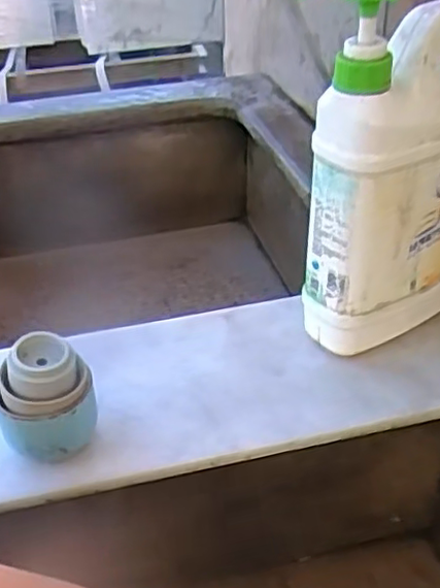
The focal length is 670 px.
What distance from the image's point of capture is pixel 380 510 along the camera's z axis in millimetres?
599

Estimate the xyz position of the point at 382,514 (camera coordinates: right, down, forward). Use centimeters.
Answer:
(14.7, 20.0, 60.4)

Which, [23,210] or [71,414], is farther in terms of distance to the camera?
[23,210]

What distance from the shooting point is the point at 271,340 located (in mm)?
526

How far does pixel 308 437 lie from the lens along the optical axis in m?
0.447

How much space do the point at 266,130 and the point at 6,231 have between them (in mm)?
421

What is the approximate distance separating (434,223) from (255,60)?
765mm

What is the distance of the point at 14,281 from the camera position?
101.6cm

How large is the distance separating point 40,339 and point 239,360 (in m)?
0.163

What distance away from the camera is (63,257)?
1.045m

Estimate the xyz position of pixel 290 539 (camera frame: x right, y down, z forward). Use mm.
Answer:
(63, 220, 593)

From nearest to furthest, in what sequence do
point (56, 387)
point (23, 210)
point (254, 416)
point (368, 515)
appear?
point (56, 387), point (254, 416), point (368, 515), point (23, 210)

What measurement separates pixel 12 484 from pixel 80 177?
0.660m

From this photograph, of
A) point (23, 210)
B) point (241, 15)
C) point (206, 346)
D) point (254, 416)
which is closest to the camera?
point (254, 416)

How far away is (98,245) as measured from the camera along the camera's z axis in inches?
41.64

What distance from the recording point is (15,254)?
41.10 inches

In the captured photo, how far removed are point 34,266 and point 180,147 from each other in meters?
0.289

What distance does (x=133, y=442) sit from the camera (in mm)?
445

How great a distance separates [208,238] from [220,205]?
63 mm

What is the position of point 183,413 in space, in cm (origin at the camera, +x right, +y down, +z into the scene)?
(-2.6, 8.5, 47.1)

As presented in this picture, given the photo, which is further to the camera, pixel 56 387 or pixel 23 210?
pixel 23 210

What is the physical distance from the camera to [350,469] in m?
0.542
